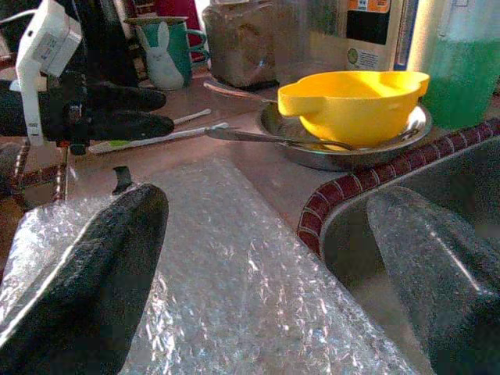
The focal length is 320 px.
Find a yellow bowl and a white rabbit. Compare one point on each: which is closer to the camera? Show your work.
Yellow bowl: pixel (356, 108), depth ≈ 25.1 cm
White rabbit: pixel (166, 77), depth ≈ 50.1 cm
Comparison: 25.1 < 50.1
Answer: yellow bowl
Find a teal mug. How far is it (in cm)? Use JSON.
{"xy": [162, 35], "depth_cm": 45.9}
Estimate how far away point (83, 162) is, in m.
0.352
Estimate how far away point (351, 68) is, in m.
0.416
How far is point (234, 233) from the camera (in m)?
0.200
